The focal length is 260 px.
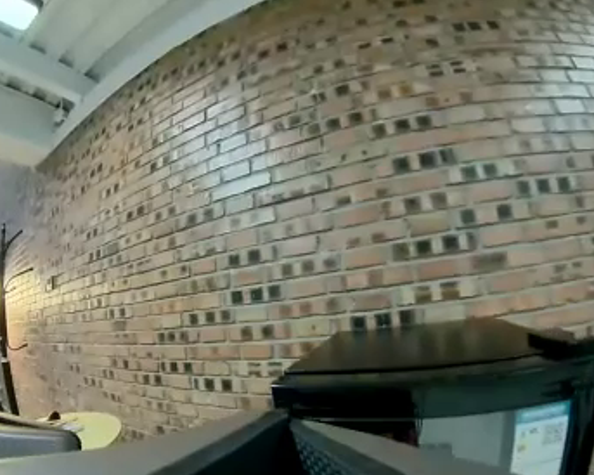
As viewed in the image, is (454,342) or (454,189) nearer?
(454,342)

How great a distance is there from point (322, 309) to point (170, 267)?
2.009 ft

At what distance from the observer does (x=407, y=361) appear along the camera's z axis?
0.28 metres

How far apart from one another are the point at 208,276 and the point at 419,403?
2.601ft

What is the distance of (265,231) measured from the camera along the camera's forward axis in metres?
0.83

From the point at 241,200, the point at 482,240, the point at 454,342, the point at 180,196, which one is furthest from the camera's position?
the point at 180,196

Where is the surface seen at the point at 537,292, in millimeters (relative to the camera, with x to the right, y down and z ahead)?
(639, 120, 538)

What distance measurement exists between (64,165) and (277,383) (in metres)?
2.08

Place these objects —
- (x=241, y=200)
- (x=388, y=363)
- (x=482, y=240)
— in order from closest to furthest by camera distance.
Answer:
(x=388, y=363)
(x=482, y=240)
(x=241, y=200)

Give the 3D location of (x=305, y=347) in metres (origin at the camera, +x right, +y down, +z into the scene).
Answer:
(0.026, 0.324, 0.725)

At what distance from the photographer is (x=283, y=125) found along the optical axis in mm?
871

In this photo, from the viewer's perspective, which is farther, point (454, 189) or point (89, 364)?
point (89, 364)

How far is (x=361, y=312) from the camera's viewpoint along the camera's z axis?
0.69m

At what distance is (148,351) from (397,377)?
106.1 centimetres

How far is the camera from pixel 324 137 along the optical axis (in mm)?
811

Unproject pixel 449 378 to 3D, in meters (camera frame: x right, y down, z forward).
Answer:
(0.156, 0.137, 0.217)

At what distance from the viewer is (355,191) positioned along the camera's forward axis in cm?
75.1

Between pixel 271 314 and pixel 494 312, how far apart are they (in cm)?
63.9

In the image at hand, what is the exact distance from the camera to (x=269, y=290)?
0.79m

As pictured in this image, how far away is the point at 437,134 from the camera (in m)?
0.70

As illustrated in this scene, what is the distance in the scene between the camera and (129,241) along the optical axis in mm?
1060

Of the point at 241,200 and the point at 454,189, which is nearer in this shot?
the point at 454,189

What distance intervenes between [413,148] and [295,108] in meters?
0.41
